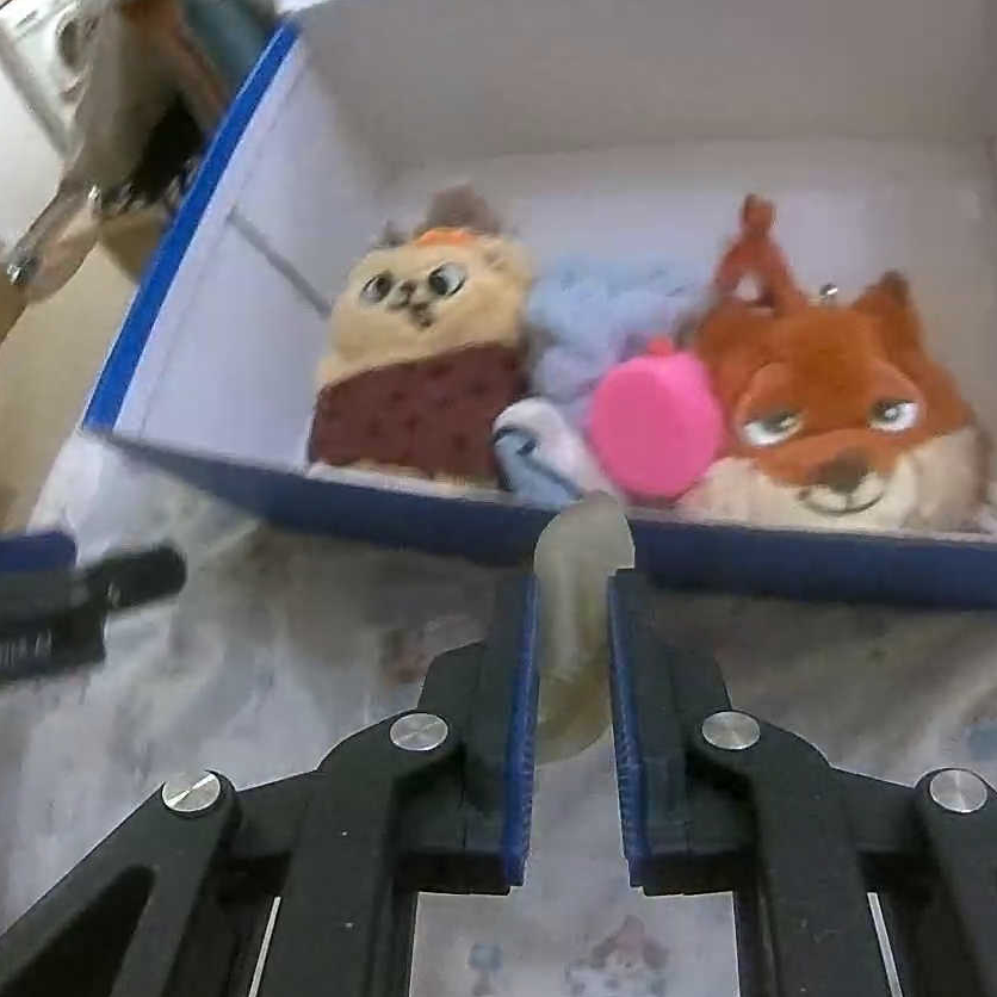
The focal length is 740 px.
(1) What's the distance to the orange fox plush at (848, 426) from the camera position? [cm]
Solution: 21.5 centimetres.
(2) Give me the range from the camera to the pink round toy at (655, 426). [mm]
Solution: 236 millimetres.
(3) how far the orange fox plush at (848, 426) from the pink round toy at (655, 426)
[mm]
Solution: 62 millimetres.
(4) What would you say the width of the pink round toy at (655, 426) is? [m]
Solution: 0.046 metres.
